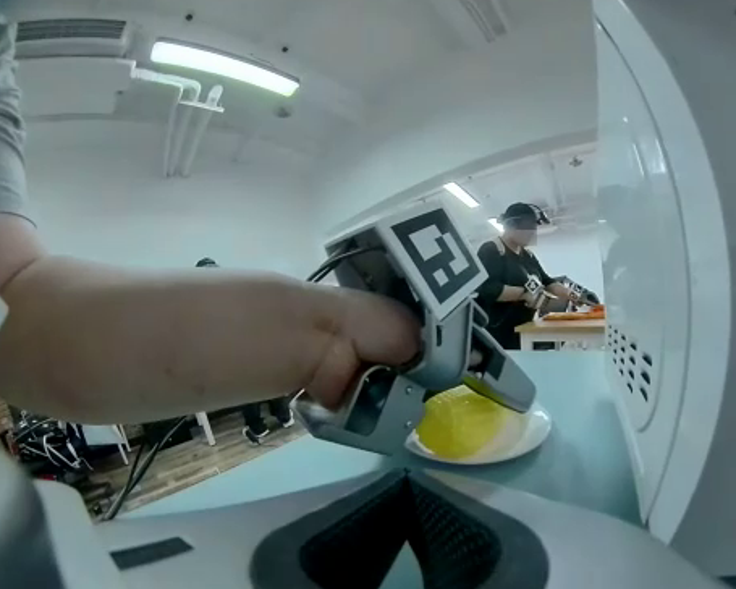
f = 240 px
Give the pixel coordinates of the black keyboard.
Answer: I don't see the black keyboard anywhere in the frame.
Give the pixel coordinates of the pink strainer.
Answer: I can't tell, because I don't see any pink strainer.
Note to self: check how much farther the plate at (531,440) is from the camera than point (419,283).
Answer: 25 millimeters
